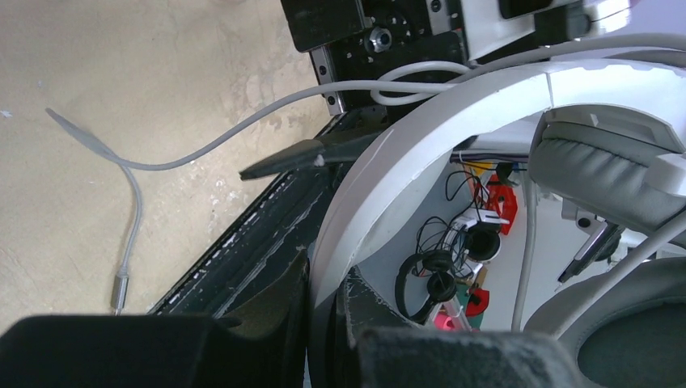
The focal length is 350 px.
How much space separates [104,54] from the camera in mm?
348

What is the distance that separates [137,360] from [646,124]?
0.130m

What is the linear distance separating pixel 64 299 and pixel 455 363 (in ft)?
1.420

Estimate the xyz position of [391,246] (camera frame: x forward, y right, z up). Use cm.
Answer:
(73.8, 9.2, -10.5)

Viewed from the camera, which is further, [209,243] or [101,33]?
[209,243]

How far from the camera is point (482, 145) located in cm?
47.6

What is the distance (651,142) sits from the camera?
0.103 metres

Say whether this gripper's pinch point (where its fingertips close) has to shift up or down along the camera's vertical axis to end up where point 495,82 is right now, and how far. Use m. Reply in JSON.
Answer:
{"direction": "up", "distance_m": 0.056}

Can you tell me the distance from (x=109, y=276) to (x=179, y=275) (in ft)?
0.247

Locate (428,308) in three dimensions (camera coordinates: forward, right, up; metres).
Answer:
(0.850, 0.196, -0.272)

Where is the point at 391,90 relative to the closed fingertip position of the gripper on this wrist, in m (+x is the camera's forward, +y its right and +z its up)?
(0.047, 0.032, 0.085)

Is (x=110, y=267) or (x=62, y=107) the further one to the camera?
(x=110, y=267)

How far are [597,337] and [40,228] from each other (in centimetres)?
43.7

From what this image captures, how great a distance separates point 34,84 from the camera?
31.1cm

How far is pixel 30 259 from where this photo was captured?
1.047ft

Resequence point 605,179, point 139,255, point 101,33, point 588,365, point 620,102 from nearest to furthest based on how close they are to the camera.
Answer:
point 620,102
point 605,179
point 588,365
point 101,33
point 139,255

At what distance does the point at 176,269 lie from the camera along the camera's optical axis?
1.377 ft

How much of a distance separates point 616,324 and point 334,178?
0.471 metres

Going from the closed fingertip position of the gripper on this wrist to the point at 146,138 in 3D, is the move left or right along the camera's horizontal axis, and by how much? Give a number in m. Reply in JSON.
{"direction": "left", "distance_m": 0.217}

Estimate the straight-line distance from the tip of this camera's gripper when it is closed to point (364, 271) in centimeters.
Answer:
54.4

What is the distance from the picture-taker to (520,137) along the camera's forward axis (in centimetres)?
44.8

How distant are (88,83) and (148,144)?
3.06 inches

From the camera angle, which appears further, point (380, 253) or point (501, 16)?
point (380, 253)

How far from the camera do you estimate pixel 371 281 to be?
0.698 meters

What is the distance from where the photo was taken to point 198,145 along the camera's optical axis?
0.428 metres

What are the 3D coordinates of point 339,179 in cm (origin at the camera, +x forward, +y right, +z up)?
(59.8, -1.5, 3.0)

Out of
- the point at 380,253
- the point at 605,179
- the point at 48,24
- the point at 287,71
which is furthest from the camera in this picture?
the point at 380,253
